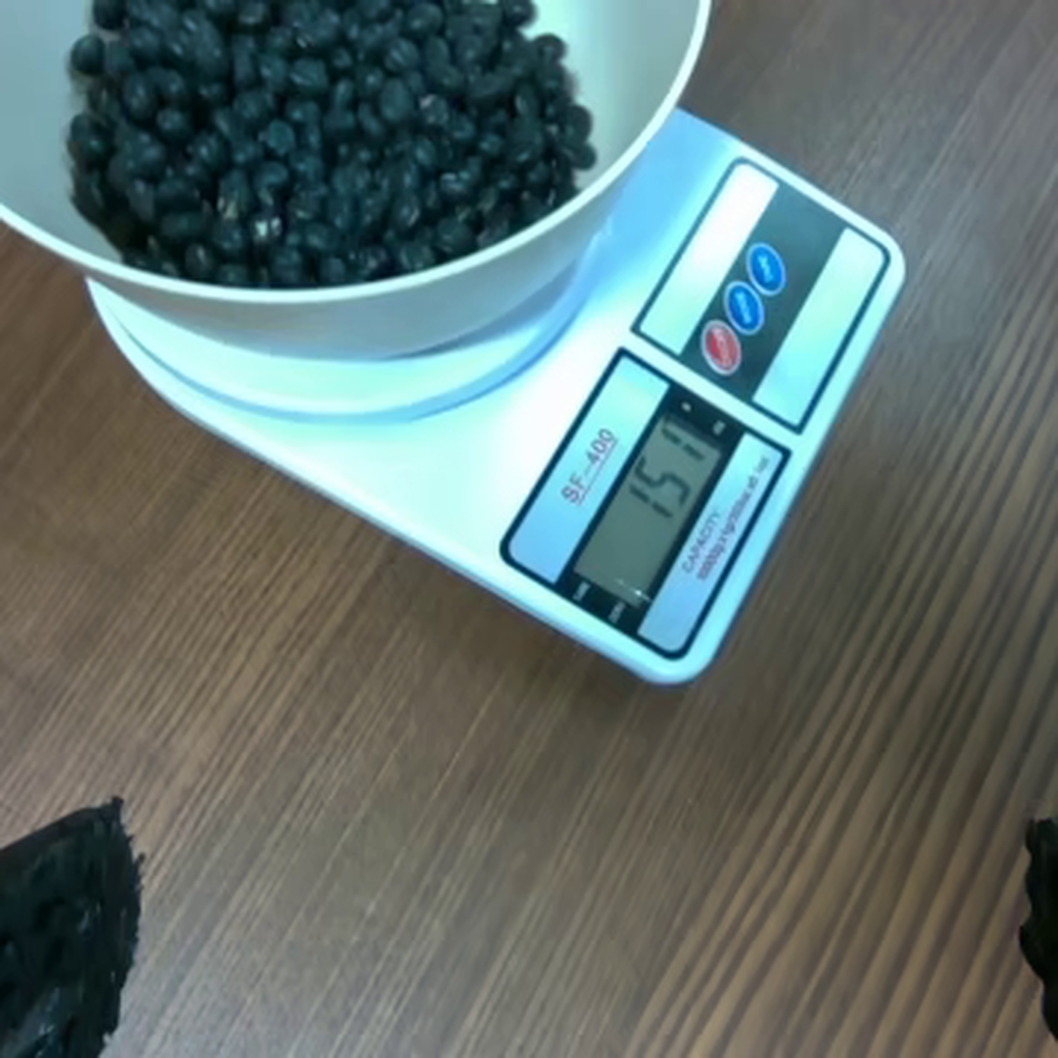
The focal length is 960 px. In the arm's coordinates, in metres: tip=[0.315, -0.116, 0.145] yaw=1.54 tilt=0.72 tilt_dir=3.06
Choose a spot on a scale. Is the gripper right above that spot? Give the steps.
Scale: at (577, 451)
Going straight down, the gripper lands at: (568, 819)
Offset right in the image ~ 0.000 m
Offset up in the image ~ 0.095 m
Image right, in the arm's axes = (cos(yaw), sin(yaw)) = (cos(1.54), sin(1.54)) = (0.031, 1.000)
Image up, in the arm's axes = (-sin(yaw), cos(yaw)) = (-1.000, 0.031)
Move = offset right * image right + offset up * image up = 0.000 * (0.031, 1.000) + 0.095 * (-1.000, 0.031) = (-0.095, 0.003) m
Target = tip + move = (0.315, -0.116) + (-0.095, 0.003) = (0.220, -0.113) m
Distance to move = sqrt((-0.095)**2 + 0.003**2) = 0.095 m
Lined up (within 0.02 m)? 0.095 >= 0.02, so no
